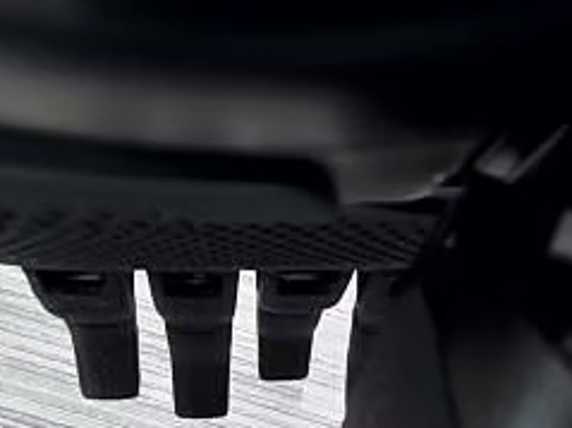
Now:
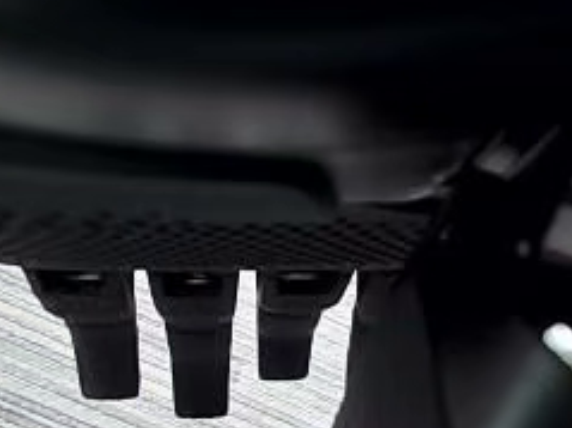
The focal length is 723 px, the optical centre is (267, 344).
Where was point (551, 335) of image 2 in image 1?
moved
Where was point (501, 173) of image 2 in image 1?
on the gripper
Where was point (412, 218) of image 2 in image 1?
on the gripper
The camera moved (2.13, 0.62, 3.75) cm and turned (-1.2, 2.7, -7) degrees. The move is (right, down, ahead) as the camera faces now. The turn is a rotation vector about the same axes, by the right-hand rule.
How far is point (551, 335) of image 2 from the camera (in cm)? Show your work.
Match in image 1: it moved, so can't triangulate
Depth by eye ≈ 5.6 cm
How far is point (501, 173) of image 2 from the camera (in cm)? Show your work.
Match in image 1: it moves with the camera, so can't triangulate
Depth by eye ≈ 6.2 cm
